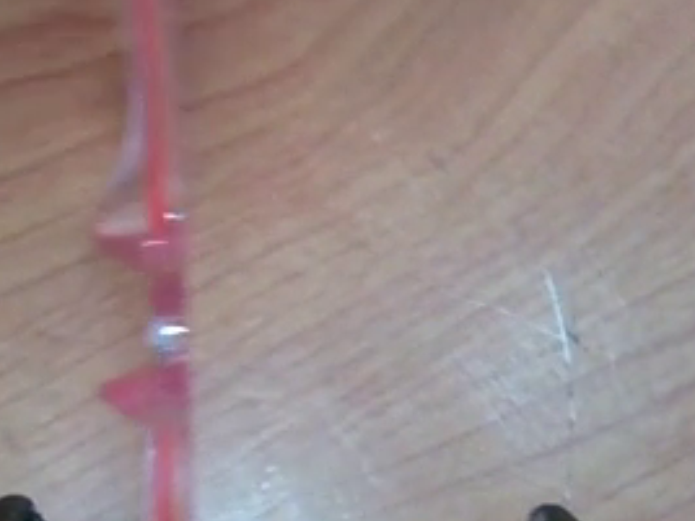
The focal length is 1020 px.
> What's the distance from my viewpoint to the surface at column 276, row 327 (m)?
I'd estimate 0.153 m.
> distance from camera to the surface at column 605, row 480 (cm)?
Close to 17.0 cm.
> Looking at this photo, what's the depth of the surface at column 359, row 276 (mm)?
Estimated at 153 mm.
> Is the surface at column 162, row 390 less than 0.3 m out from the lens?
Yes
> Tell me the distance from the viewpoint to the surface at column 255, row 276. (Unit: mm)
About 150 mm from the camera.
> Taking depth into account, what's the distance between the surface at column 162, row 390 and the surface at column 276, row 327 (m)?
Approximately 0.020 m.
